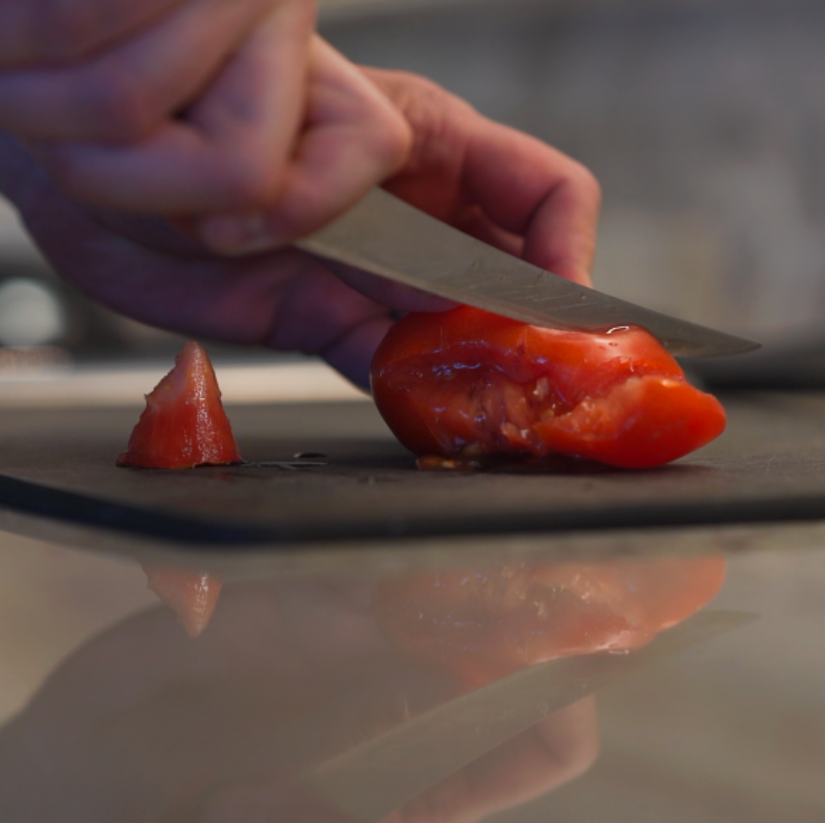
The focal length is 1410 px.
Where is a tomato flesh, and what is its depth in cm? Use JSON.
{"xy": [538, 391], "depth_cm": 32.9}
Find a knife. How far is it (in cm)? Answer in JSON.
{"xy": [493, 277], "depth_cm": 31.7}
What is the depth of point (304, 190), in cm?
26.2
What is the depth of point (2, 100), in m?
0.253
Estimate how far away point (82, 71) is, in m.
0.247
